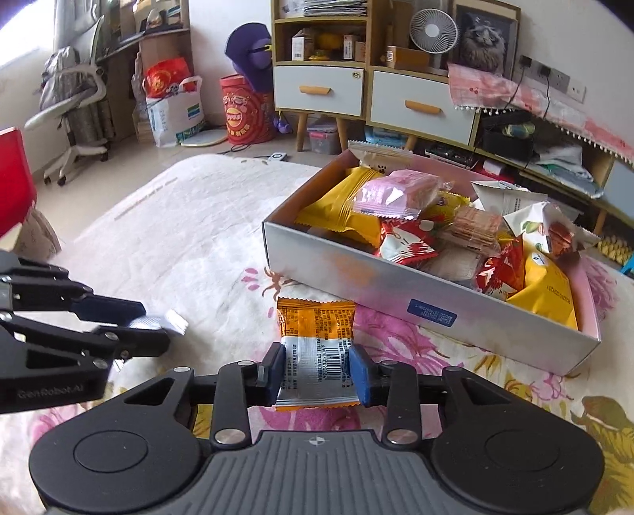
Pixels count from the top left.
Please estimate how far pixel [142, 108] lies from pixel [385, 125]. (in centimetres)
144.0
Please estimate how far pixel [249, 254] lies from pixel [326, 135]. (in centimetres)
103.5
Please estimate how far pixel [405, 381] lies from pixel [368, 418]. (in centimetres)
7.9
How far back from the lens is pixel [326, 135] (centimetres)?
111.0
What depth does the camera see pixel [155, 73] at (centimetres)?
108.1
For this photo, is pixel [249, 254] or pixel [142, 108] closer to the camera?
pixel [249, 254]
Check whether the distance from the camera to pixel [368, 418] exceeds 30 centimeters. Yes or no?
no
